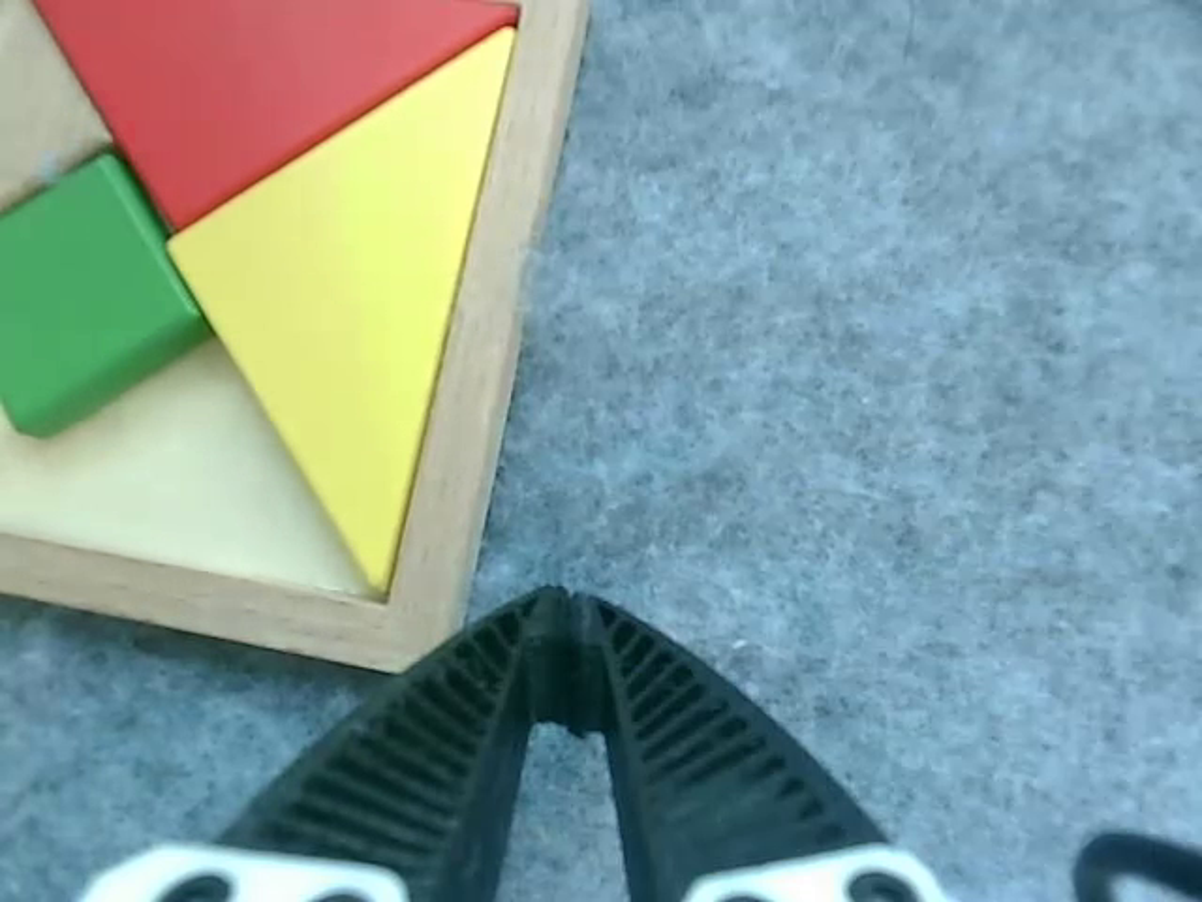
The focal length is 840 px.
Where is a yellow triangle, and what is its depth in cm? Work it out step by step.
Position in the image: (323, 273)
Edges: (170, 246), (449, 309)
Size in the image = √((449 − 170)² + (309 − 246)²) = 286 px
Real size ≈ 4.7 cm
Depth = focal length × real size / size in the image = 840 × 4.7 / 286 = 13.8 cm
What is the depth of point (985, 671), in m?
0.133
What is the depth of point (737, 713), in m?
0.097
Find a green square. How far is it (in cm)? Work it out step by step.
Position in the image: (98, 309)
Edges: (15, 207), (127, 388)
Size in the image = √((127 − 15)² + (388 − 207)²) = 213 px
Real size ≈ 3.5 cm
Depth = focal length × real size / size in the image = 840 × 3.5 / 213 = 13.8 cm
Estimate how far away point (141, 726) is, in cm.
13.7
